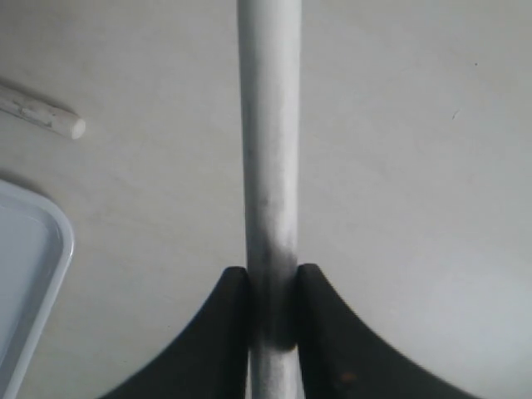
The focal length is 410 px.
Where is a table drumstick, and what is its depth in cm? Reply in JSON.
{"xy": [41, 115], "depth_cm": 25.2}
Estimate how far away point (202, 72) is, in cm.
26.6
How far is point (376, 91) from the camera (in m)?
0.283
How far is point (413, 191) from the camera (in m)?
0.293
